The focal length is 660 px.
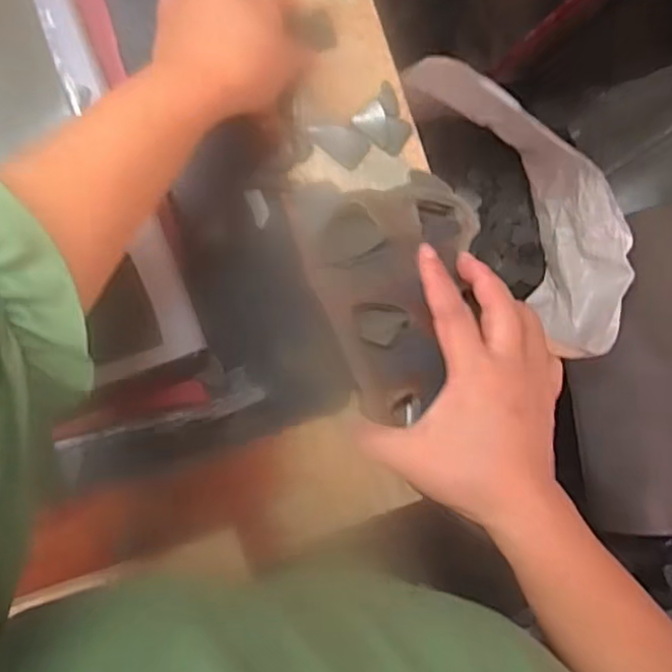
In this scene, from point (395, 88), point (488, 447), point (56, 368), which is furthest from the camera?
point (395, 88)

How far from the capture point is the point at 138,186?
1.054 feet

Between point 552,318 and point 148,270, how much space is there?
0.76 metres

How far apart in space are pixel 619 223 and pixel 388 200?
0.58 metres

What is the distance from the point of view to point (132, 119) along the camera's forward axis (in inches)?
12.24

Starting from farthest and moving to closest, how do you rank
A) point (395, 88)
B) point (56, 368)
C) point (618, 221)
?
point (618, 221) > point (395, 88) > point (56, 368)

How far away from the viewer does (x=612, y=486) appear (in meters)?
1.24

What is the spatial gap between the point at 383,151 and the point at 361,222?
71 mm

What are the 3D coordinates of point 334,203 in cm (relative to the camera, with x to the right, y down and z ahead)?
(0.0, -8.0, 40.0)

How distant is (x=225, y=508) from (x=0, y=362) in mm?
233

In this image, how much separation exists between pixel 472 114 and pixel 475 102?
0.02 m

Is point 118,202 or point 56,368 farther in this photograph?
point 118,202

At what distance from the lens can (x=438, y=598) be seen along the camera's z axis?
341mm

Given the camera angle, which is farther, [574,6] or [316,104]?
[574,6]

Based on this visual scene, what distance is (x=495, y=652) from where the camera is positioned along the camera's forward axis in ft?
0.98

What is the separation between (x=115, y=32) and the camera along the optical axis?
1.428 ft

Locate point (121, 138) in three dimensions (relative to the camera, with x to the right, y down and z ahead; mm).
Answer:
(-97, -90, 308)

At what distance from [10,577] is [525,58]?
128.8 centimetres

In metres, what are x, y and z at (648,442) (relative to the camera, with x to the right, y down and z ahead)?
(0.594, 0.202, 1.217)

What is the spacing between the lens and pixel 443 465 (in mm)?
354

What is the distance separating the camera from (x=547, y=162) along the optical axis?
37.86 inches

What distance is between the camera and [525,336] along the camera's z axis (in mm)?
379

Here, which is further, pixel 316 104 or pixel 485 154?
pixel 485 154
